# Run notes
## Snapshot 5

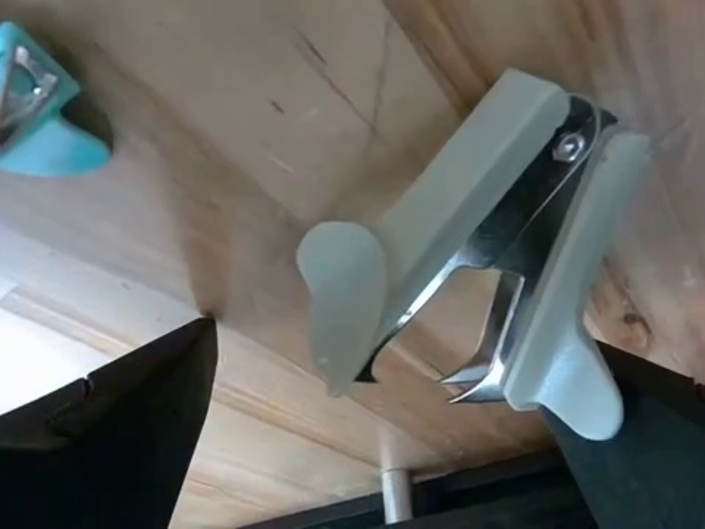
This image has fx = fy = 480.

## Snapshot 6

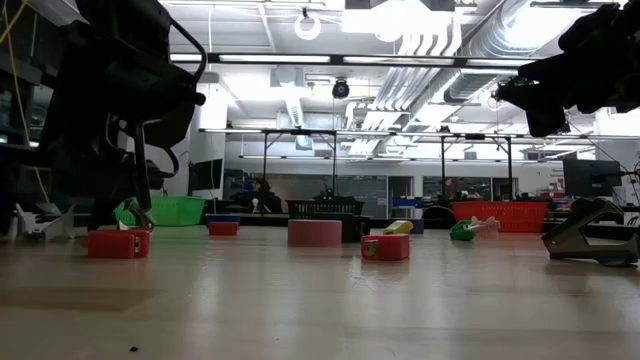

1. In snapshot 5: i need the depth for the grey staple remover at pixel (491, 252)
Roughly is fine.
7 cm
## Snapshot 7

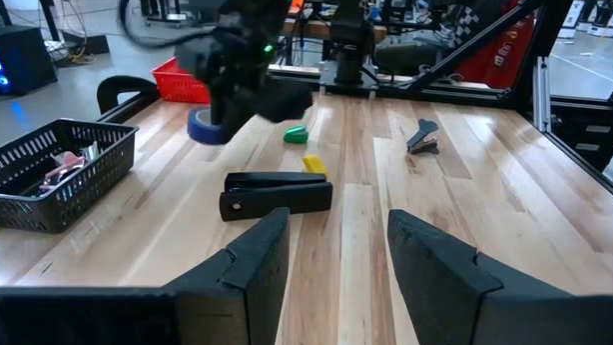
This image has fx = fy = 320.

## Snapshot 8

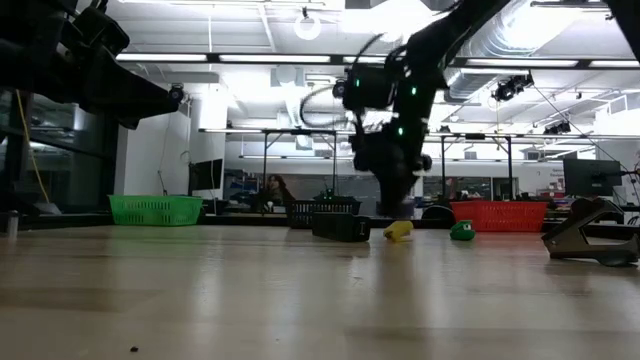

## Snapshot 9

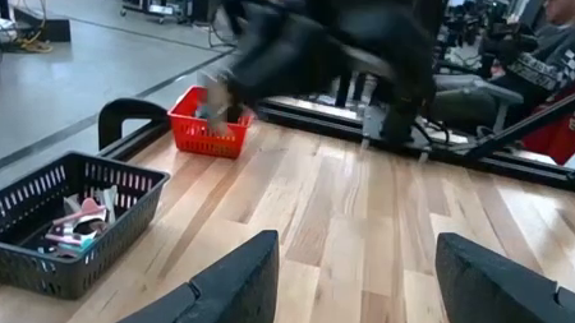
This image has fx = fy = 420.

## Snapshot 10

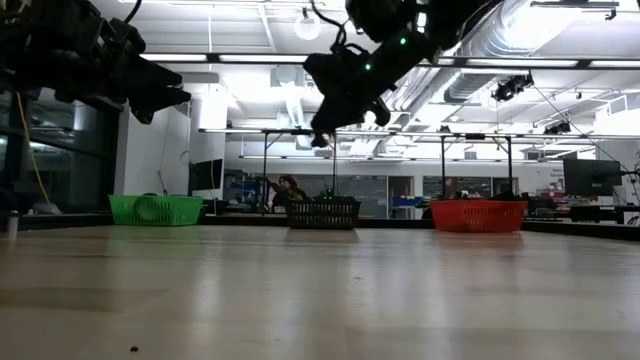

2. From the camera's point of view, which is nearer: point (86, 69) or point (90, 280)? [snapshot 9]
Point (90, 280)
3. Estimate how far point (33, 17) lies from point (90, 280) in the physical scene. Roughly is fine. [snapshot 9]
417 cm
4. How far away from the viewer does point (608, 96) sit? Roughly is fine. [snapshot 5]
7 cm
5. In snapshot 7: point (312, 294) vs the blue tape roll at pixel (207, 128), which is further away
The blue tape roll at pixel (207, 128)
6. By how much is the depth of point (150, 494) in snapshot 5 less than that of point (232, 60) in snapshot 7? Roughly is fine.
26 cm
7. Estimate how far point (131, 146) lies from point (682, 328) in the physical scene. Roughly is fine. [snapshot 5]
14 cm
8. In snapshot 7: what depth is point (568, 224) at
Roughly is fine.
37 cm
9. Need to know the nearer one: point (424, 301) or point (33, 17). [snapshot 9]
Point (424, 301)
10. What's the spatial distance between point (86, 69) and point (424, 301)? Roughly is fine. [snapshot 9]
371 cm
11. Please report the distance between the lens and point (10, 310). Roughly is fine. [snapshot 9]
32 cm
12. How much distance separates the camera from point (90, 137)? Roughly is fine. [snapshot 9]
248 cm
